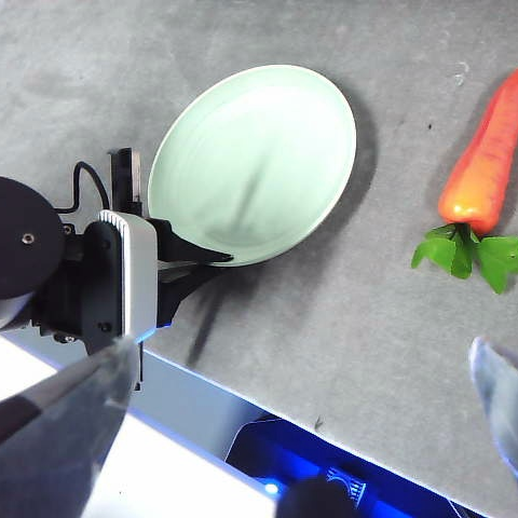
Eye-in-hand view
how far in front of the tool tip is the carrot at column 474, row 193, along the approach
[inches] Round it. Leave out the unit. 8
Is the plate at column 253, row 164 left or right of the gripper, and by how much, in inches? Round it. 2 left
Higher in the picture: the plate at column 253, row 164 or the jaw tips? the plate at column 253, row 164
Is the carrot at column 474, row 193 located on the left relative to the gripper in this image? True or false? false
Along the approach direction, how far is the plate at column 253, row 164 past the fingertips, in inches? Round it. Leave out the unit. 13
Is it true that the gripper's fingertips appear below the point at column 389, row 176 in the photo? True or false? true
